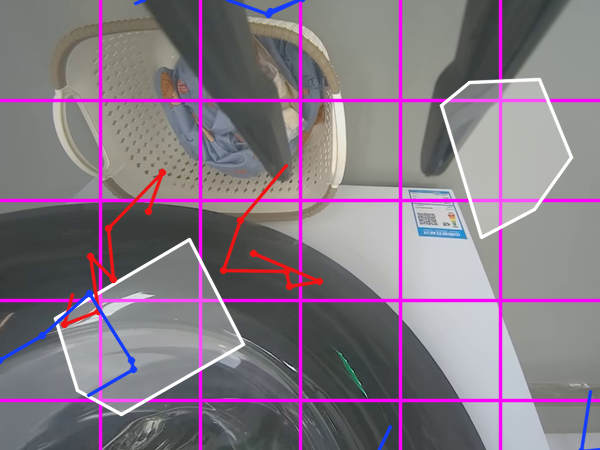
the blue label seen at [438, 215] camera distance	430 mm
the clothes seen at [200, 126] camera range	381 mm
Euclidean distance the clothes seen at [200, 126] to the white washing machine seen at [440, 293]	318 mm
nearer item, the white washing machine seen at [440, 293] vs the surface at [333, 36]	the white washing machine seen at [440, 293]
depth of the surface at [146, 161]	446 mm
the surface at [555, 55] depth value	353 mm
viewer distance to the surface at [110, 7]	405 mm
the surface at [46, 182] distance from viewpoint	593 mm
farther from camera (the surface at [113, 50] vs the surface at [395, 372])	the surface at [113, 50]
